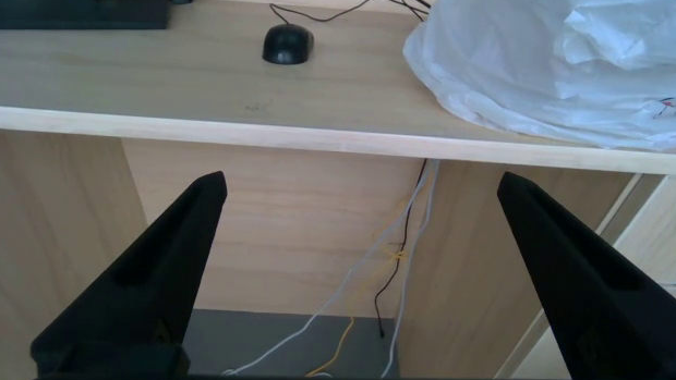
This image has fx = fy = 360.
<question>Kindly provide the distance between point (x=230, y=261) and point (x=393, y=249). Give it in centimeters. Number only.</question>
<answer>46.9</answer>
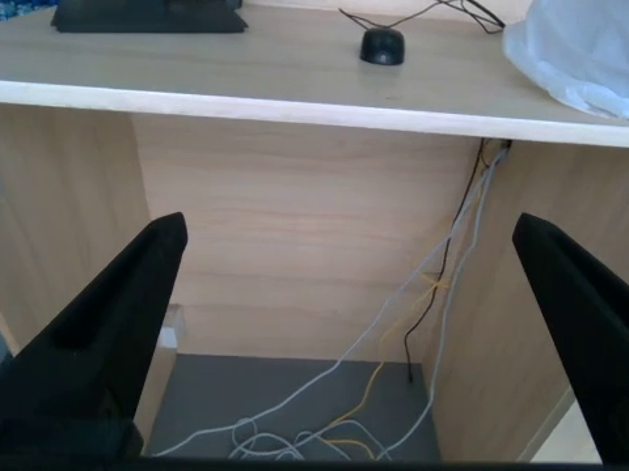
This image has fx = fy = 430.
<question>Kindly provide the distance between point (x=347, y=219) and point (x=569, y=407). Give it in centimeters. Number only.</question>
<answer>54.1</answer>
